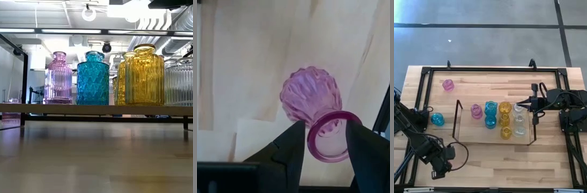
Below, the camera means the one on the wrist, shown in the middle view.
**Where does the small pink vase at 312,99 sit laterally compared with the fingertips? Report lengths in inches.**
Best guess: 0.4 in left.

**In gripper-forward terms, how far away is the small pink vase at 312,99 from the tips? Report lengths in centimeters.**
Around 3.8 cm to go.

